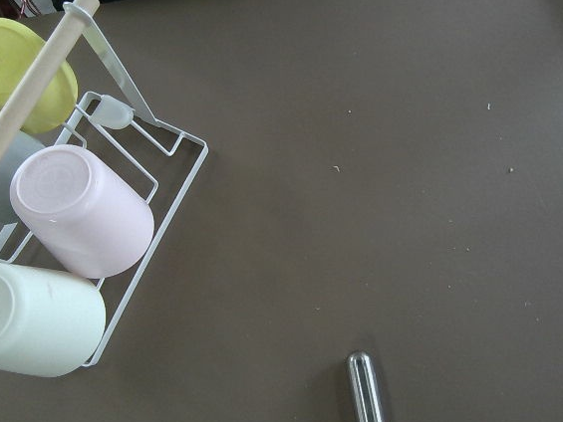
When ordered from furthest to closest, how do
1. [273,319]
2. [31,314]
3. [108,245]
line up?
[273,319], [108,245], [31,314]

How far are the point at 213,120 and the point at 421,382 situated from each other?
12.66 inches

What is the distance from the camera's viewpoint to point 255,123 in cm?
47.5

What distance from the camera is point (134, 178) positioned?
0.46m

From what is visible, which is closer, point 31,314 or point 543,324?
point 31,314

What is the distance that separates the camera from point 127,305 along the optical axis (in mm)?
431

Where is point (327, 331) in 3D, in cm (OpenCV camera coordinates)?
(4.2, 11.2, 42.6)

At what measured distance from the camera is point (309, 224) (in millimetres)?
450

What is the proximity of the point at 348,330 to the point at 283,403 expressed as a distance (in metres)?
0.09

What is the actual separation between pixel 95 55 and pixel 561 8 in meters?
0.52

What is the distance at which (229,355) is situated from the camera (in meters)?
0.42

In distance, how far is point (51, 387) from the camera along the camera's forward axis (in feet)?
1.35

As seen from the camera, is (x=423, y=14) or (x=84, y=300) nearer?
(x=84, y=300)

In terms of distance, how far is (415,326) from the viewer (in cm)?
42.7

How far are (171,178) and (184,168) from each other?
0.02 m

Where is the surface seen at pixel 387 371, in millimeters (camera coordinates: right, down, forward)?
(96, 147, 418)

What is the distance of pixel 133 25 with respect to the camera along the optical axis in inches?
19.76

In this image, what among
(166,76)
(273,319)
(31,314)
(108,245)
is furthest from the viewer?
(166,76)

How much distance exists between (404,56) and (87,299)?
0.39 metres

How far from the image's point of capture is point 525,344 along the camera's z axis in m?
0.42

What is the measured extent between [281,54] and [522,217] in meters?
0.30

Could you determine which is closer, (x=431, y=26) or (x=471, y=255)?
(x=471, y=255)

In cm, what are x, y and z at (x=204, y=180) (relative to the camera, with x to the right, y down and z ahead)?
(-7.5, -3.0, 46.0)
